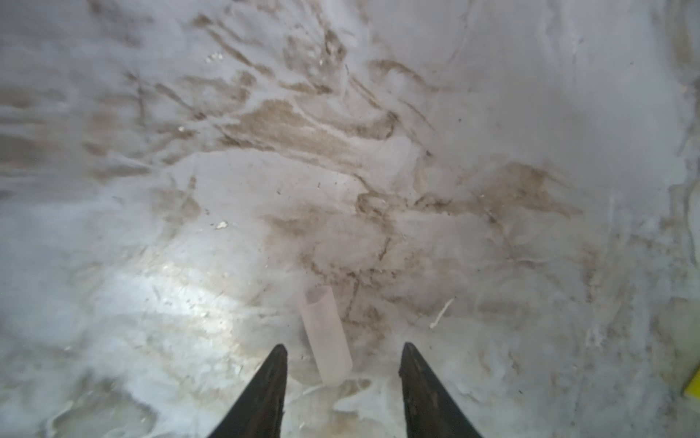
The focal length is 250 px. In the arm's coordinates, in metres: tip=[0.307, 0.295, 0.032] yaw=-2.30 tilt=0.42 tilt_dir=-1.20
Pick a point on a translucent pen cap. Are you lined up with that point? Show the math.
Translucent pen cap: pixel (325, 335)
Spot straight below the gripper: (338, 331)
Gap right in the image ~ -0.006 m
Gap up in the image ~ 0.000 m
Image right, in the arm's axes = (cos(yaw), sin(yaw)) = (cos(-2.30), sin(-2.30)) = (-0.666, -0.746)
Image up, in the arm's axes = (-sin(yaw), cos(yaw)) = (0.746, -0.666)
Move = gap right * image right + gap up * image up = -0.006 * (-0.666, -0.746) + 0.000 * (0.746, -0.666) = (0.004, 0.004) m
Goal = tip + move = (0.307, 0.295) + (0.004, 0.004) = (0.311, 0.299) m
Distance to move = sqrt(0.004**2 + 0.004**2) = 0.006 m
Lined up (within 0.02 m)? 0.006 < 0.02, so yes
